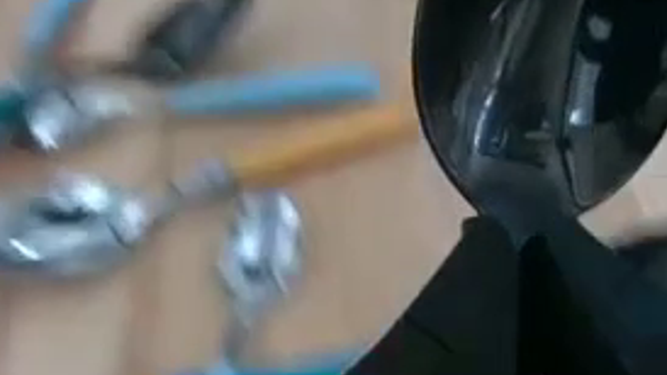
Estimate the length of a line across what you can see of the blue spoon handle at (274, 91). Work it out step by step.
Physical size: about 9.2 cm
Opposite edges: (166, 104), (379, 79)
Apparent size = sqrt((379 - 166)^2 + (104 - 79)^2) = 214 px
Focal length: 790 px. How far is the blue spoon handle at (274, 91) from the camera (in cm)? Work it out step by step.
Distance = focal length * physical size / apparent size = 790 * 9.2 / 214 = 34.0 cm
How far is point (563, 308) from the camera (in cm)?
8.3
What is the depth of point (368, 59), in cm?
36.4
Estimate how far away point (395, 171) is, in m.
0.32
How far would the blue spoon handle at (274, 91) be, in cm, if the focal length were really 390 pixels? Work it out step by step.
Distance = focal length * physical size / apparent size = 390 * 9.2 / 214 = 16.8 cm
